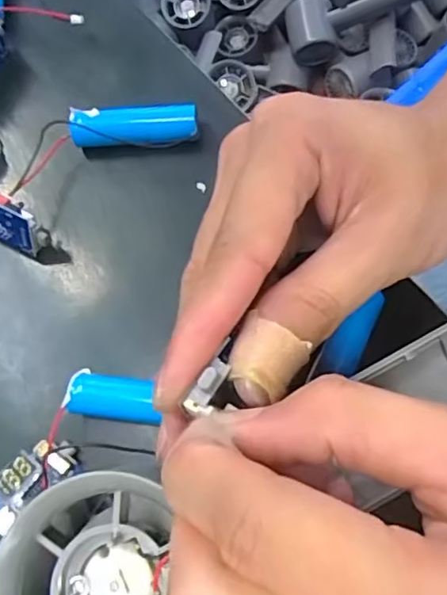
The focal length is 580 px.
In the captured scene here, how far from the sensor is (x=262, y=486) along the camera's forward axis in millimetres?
110

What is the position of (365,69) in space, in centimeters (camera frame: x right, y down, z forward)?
(16.7, -26.5, 65.6)

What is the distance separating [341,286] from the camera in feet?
0.510

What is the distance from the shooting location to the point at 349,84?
0.655 metres

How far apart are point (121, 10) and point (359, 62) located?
0.471m

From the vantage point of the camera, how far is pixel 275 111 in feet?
0.517

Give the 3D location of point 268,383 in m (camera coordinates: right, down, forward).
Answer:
(0.012, 0.022, 0.147)

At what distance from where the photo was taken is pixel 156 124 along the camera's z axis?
23.2 centimetres

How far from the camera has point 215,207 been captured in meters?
0.173

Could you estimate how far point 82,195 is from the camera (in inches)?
9.73

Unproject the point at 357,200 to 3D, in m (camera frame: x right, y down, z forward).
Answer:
(0.039, -0.028, 0.164)

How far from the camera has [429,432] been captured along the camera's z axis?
0.406 feet

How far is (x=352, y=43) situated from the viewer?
26.85 inches

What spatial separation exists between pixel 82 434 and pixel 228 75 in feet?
1.628

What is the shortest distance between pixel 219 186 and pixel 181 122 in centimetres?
6.7

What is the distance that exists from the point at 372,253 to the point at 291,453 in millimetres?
61
